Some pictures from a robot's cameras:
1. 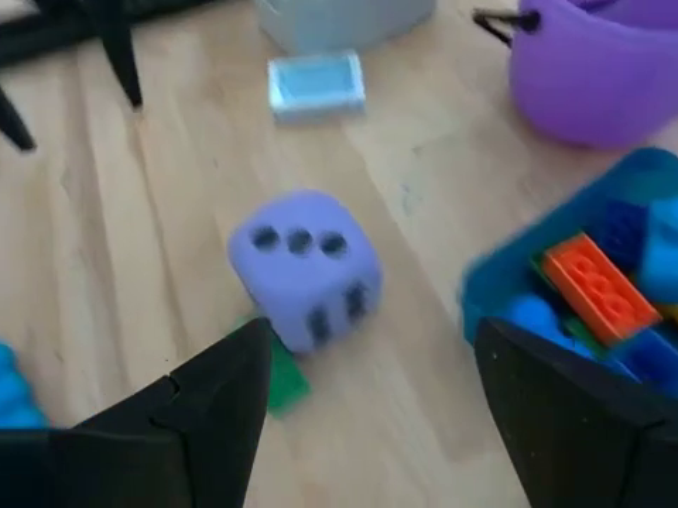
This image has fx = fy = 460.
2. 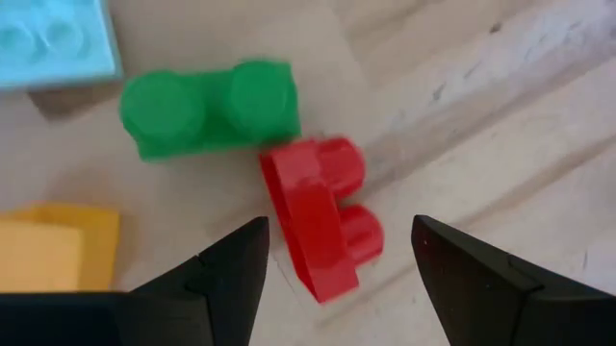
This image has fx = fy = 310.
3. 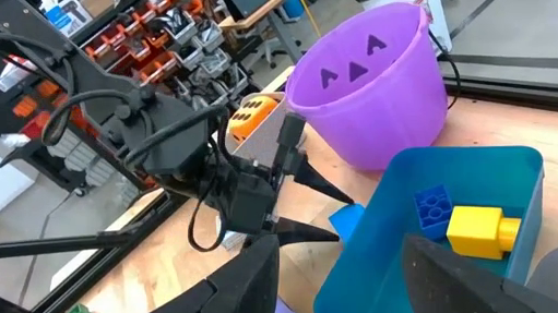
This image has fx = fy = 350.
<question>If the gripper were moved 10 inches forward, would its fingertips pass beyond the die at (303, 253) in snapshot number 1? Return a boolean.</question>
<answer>True</answer>
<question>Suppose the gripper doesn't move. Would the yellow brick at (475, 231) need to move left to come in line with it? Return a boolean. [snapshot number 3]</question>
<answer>True</answer>
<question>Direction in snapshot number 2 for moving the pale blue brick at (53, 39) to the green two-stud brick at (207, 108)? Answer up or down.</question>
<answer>down</answer>
